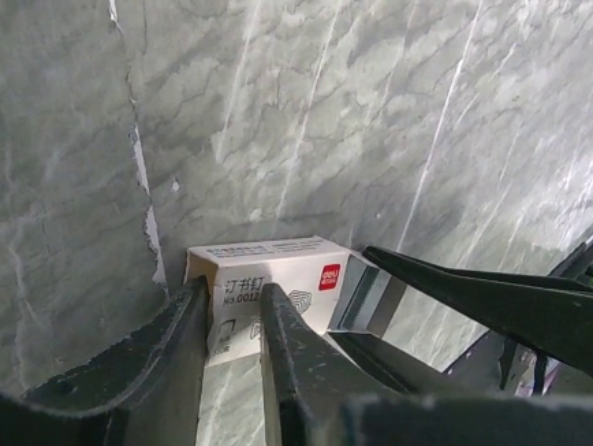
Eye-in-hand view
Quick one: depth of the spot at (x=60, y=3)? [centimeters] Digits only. 9.7
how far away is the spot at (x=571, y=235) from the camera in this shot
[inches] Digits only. 16.4
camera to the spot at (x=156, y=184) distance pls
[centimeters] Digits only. 12.8
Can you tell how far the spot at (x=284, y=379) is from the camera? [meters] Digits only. 0.081
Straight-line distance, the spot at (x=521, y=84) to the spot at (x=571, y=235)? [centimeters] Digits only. 21.0
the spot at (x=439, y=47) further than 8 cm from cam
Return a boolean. True
